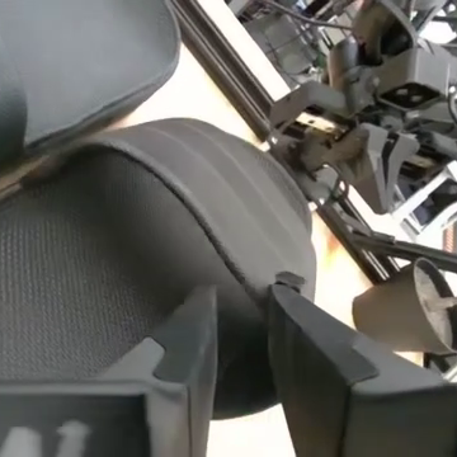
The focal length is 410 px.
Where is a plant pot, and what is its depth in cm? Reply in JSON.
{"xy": [414, 328], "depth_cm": 49.4}
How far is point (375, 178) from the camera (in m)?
0.390
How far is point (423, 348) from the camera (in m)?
0.503
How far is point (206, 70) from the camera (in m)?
0.584
